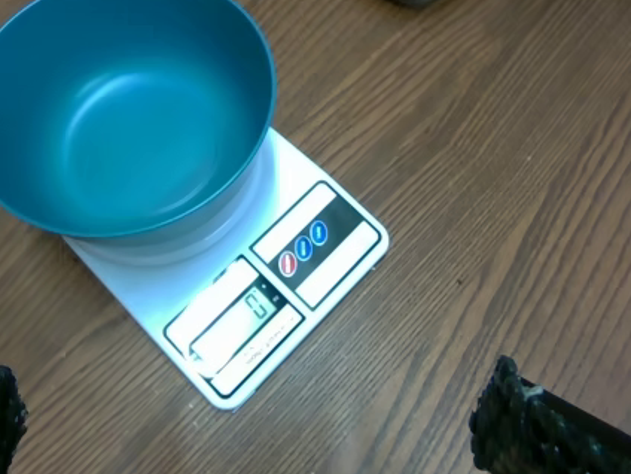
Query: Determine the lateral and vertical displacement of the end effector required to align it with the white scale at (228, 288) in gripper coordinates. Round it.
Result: left: 0.02 metres, down: 0.09 metres
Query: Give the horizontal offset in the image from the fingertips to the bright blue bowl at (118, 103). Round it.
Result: left: 0.09 metres
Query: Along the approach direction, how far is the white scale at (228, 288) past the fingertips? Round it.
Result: 0.18 metres
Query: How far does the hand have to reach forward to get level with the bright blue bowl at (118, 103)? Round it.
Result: 0.26 metres
